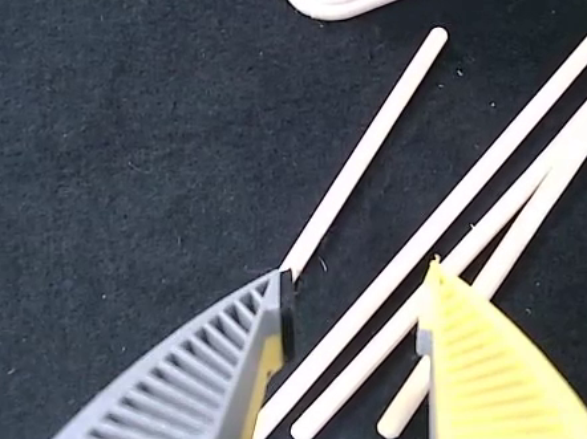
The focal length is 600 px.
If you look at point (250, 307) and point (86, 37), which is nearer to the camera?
point (250, 307)

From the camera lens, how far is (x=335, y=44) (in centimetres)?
19.1

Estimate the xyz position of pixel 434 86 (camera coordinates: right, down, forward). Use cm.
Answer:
(4.3, -4.0, 17.9)

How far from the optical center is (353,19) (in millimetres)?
193

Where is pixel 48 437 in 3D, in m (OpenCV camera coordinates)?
(-0.065, 0.058, 0.167)

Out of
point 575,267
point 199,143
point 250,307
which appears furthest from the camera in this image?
point 199,143

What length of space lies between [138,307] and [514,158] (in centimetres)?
11.4

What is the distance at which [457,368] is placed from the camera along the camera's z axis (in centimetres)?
9.9

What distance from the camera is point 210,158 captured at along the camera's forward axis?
18.6cm

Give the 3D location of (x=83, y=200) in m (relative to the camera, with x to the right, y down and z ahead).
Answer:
(-0.065, -0.006, 0.189)

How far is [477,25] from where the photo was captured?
18.4 centimetres

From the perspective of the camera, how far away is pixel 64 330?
176 millimetres

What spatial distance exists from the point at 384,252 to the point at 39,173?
0.112m

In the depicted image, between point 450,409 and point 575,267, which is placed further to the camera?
point 575,267

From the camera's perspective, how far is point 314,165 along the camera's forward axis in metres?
0.178

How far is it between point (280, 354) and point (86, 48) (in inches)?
5.56

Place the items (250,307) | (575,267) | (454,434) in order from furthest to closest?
(575,267)
(250,307)
(454,434)

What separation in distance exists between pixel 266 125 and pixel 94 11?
8.1 cm

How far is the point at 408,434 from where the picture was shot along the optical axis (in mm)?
150

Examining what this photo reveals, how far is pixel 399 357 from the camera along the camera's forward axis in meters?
0.156

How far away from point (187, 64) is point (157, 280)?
7.3 cm

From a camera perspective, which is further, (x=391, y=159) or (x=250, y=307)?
(x=391, y=159)

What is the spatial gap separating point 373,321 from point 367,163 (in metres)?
0.045
